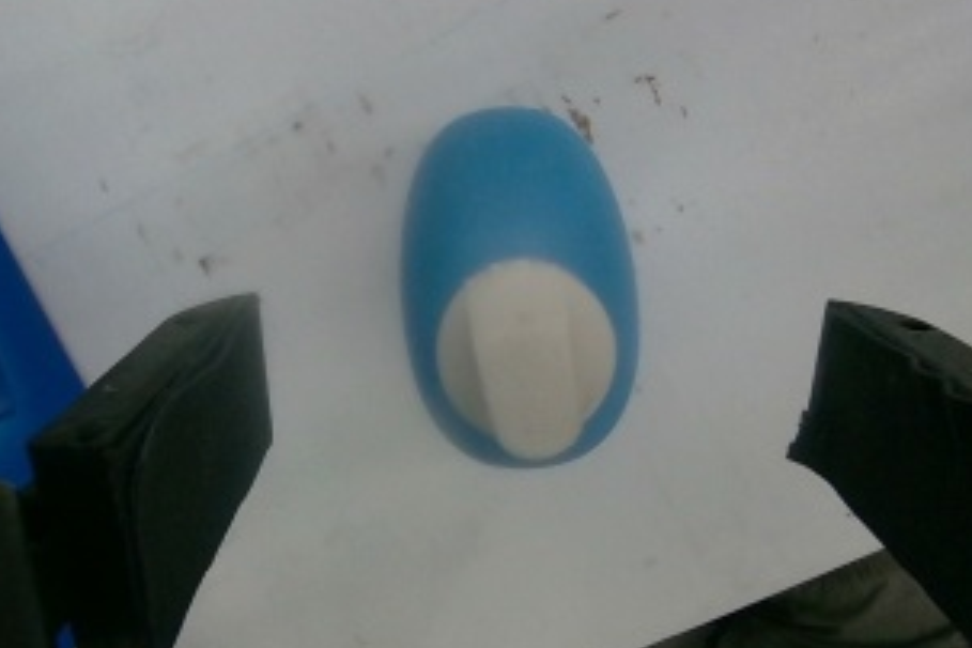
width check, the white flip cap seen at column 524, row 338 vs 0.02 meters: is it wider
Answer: Yes
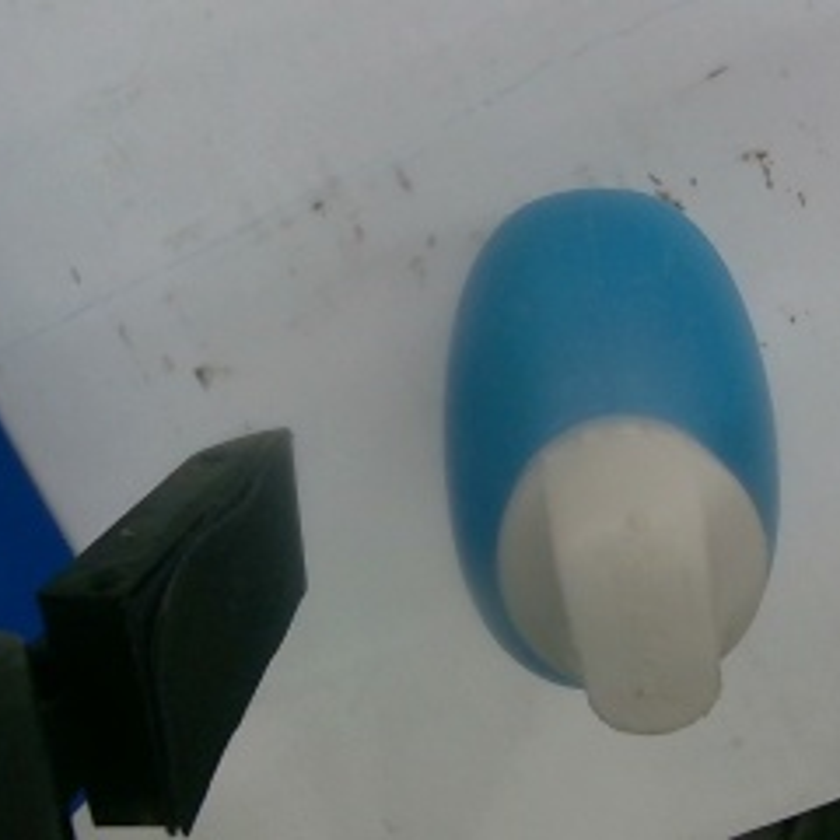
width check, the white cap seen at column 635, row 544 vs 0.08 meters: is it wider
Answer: No
